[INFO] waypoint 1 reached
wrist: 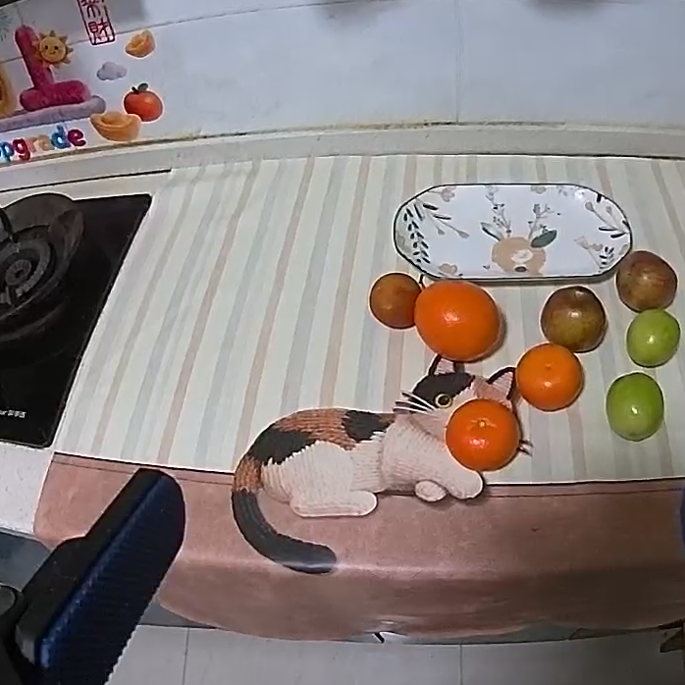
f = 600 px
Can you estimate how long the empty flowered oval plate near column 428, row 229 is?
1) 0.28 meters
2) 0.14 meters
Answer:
1
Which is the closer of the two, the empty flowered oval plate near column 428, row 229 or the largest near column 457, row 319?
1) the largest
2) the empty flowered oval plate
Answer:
1
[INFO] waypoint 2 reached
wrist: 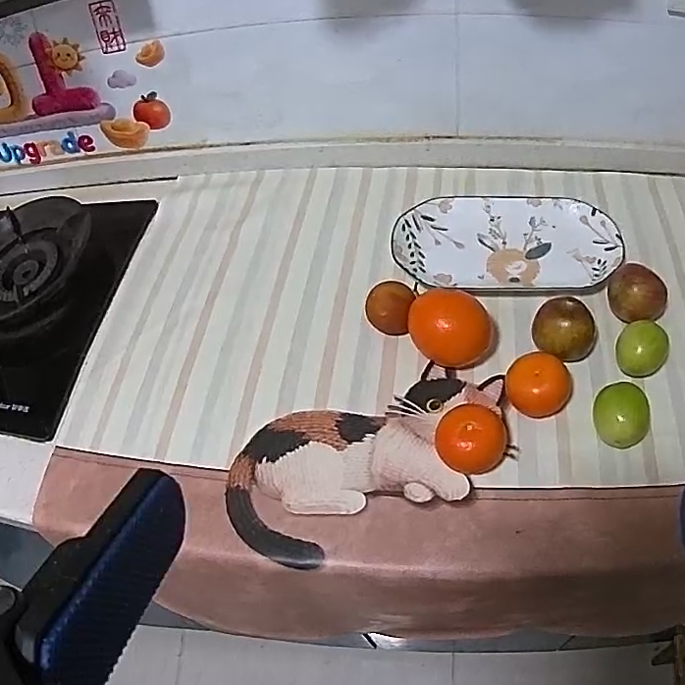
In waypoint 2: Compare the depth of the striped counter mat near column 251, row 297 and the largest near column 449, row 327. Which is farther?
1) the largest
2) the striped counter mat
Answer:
2
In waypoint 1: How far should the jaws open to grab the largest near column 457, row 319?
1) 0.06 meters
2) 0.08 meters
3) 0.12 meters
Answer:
2
